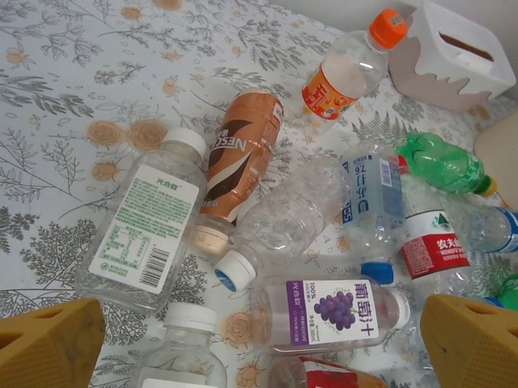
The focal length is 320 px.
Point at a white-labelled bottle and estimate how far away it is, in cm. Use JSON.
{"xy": [130, 266], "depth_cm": 22.9}
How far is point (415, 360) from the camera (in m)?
0.34
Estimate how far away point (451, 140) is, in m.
0.54
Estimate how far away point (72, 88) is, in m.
0.30
